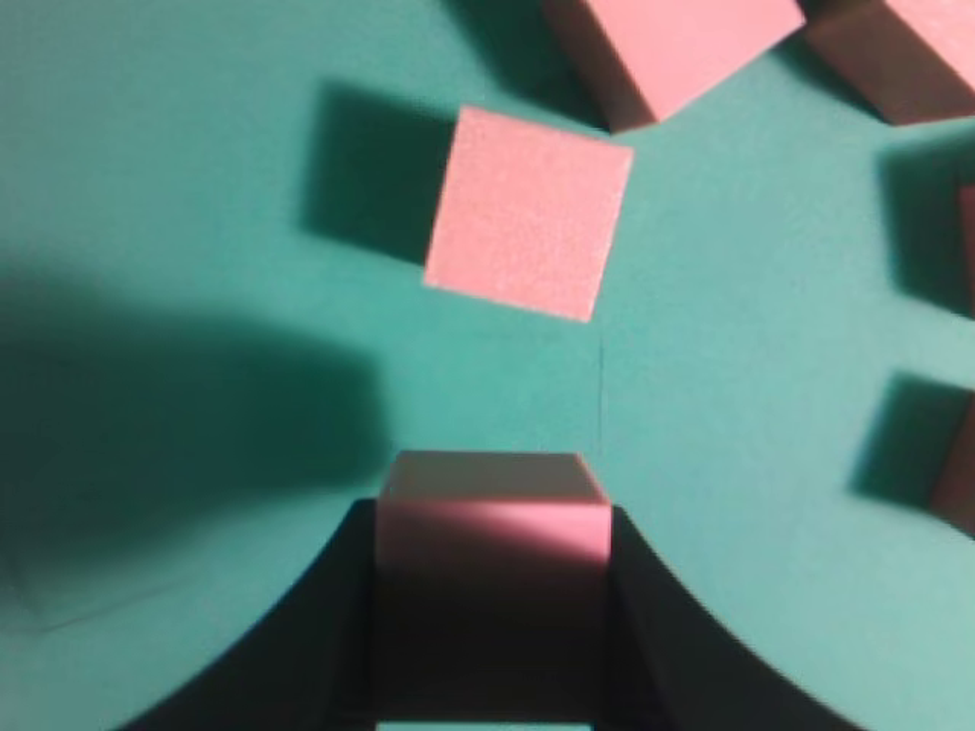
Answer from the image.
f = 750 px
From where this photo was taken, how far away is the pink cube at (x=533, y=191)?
Along the camera's viewing axis, the pink cube at (x=533, y=191) is 12.8 cm out.

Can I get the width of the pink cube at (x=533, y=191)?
Width-wise, the pink cube at (x=533, y=191) comes in at 3.0 cm.

